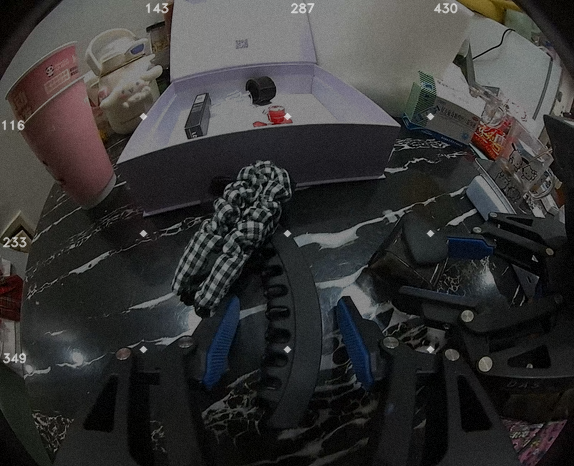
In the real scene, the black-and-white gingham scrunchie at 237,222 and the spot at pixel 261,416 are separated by 10.8 cm, point to point.
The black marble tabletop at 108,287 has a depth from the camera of 12.7 cm.
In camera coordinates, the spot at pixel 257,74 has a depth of 25.6 cm.
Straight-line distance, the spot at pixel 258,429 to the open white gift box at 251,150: 17.3 cm.
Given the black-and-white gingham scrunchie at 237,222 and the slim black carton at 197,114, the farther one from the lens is the slim black carton.
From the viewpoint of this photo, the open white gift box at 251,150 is 14.1 cm away.
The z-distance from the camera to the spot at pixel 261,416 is 9.1 cm.
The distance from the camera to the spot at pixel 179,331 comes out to 11.5 cm.
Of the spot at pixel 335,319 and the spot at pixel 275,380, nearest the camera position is the spot at pixel 275,380.
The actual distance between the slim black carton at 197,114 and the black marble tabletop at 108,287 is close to 19.9 cm.
